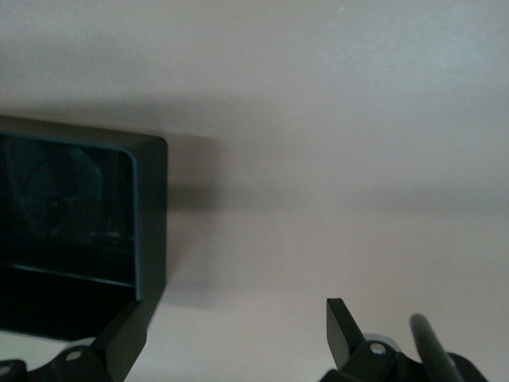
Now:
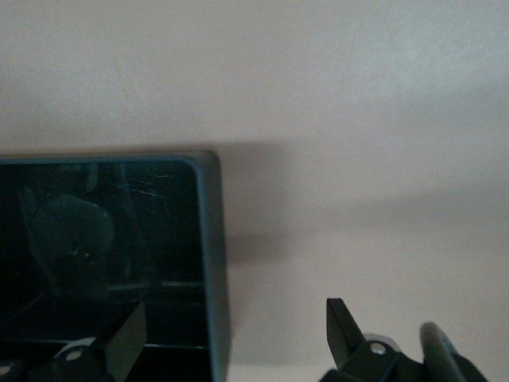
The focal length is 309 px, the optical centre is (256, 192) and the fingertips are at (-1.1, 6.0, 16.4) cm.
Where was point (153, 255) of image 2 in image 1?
[111, 211]
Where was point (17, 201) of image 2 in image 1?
[4, 152]
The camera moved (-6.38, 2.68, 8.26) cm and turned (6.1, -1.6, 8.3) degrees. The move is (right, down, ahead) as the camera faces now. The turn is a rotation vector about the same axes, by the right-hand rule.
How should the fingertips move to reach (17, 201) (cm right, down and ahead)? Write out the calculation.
In image 1: (4, 152)
Lens distortion: small
With the camera's turn undone = (4, 152) rotated by (-6.1, 1.6, -8.3) degrees = (18, 221)
Disparity in y = 221 − 201 = 20 px
Pixels from centre = 221 − 192 = 29 px
Depth = (focal length × move down − pixels from centre × move ahead) ÷ disparity = (309 × 2.68 − 29 × 8.26) ÷ 20 = (828.12 − 239.54) ÷ 20 = 588.58 ÷ 20 = 29.4 cm
Right of the camera ≈ -23.0 cm
Down from the camera ≈ 0.9 cm
Offset = (right, down, depth) − fingertips = (-23.0, 0.9, 29.4) − (-1.1, 6.0, 16.4) = (-21.9, -5.1, 13.0) cm
Between the fingers? no
